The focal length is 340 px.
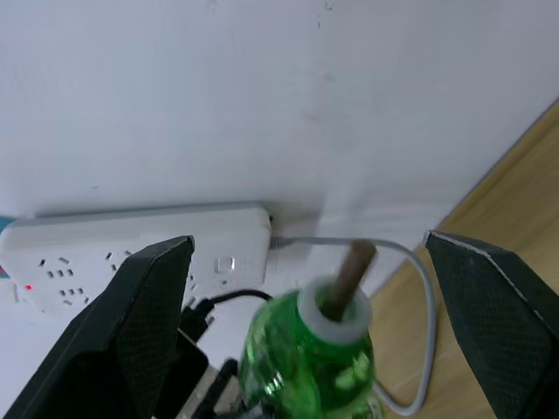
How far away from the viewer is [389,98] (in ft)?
0.735

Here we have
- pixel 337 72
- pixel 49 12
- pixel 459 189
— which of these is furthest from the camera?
pixel 459 189

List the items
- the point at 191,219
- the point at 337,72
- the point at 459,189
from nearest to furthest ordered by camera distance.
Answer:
the point at 337,72
the point at 191,219
the point at 459,189

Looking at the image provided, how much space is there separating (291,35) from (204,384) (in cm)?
20.0

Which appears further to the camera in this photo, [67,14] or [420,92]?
[420,92]

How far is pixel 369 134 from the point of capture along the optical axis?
0.244 m

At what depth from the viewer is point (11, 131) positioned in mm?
191

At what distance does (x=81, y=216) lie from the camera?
0.761 ft

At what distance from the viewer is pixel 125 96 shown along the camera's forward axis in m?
0.189

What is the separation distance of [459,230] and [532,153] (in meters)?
0.086

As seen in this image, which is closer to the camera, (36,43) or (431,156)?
(36,43)

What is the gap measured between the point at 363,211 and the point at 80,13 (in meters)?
0.247

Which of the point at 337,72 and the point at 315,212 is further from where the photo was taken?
the point at 315,212

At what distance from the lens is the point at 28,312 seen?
0.323 m

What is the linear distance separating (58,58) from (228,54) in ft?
0.278

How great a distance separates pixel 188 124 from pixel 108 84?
0.048 metres

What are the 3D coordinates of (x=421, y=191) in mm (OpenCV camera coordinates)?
(127, -16, 305)

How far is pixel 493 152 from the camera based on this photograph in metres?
0.282

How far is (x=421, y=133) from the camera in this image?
253mm

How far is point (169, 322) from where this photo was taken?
0.081 metres

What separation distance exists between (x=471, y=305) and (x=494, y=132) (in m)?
0.240

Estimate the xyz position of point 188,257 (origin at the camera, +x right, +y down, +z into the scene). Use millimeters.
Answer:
(-27, 14, 102)

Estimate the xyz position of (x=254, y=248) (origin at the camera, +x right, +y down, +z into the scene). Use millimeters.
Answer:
(-21, 32, 278)
